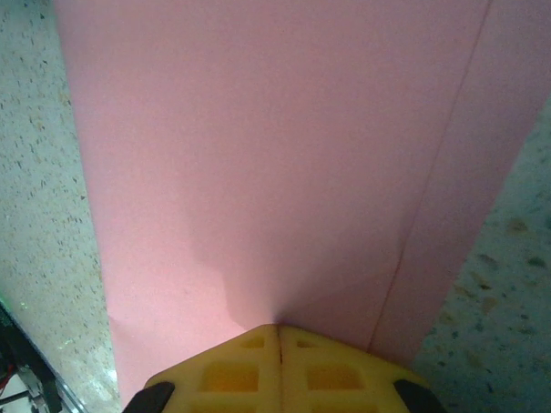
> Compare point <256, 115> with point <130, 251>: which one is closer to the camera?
Point <256, 115>
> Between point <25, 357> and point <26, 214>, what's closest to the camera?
Point <26, 214>
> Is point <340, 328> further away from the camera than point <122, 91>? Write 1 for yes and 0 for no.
0
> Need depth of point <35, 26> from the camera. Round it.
12 cm
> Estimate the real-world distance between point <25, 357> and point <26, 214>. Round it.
20 cm
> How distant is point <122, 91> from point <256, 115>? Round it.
5 cm
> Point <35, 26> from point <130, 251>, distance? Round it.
8 cm
